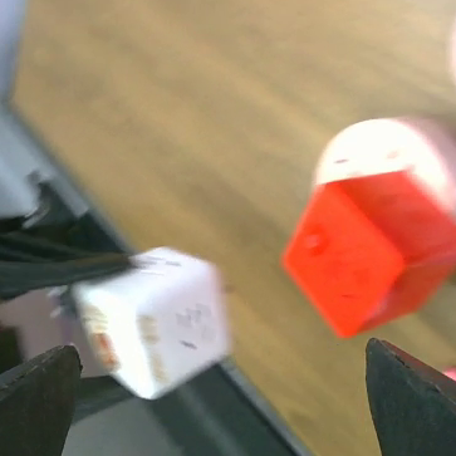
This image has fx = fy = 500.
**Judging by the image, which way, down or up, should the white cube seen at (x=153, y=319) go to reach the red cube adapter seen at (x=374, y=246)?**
Up.

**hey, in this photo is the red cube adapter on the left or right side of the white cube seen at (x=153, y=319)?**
Right.

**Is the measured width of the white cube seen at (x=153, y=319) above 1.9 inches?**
Yes.

